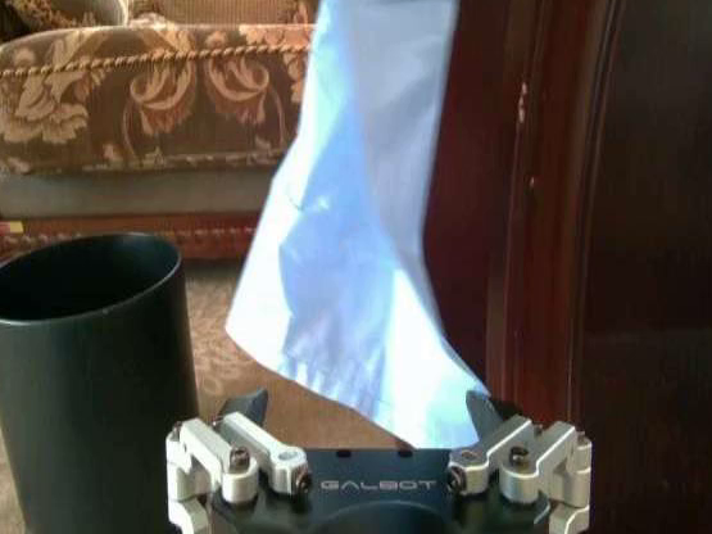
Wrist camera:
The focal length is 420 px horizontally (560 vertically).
Which one's nearer, pixel [557, 361] or pixel [154, 383]?
Answer: pixel [557, 361]
Is pixel [531, 206] more distant from the camera than 75 centimeters? Answer yes or no.
Answer: No.
which one is more distant pixel [153, 384] or pixel [113, 113]
Answer: pixel [113, 113]
